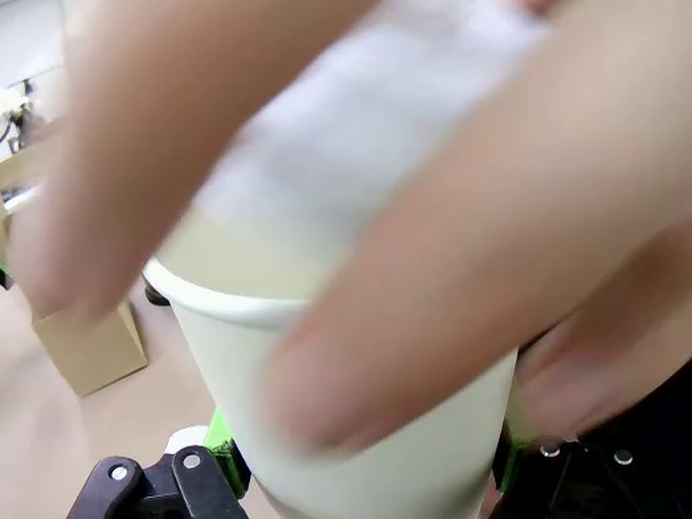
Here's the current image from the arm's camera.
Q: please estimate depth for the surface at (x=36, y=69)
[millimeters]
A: 4732 millimeters
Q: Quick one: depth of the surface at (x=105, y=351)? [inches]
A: 16.0 inches
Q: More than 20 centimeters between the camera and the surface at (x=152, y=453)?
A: yes
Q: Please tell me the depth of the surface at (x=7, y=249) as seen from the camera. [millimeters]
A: 389 millimeters
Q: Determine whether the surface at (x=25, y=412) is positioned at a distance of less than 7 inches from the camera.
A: no
